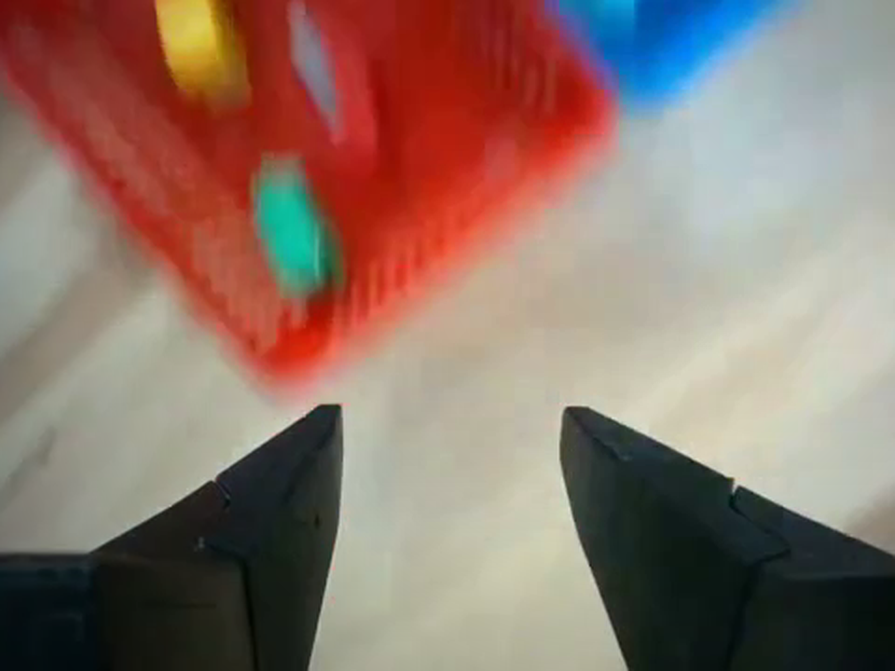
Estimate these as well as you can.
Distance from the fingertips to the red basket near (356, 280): 0.10 meters.
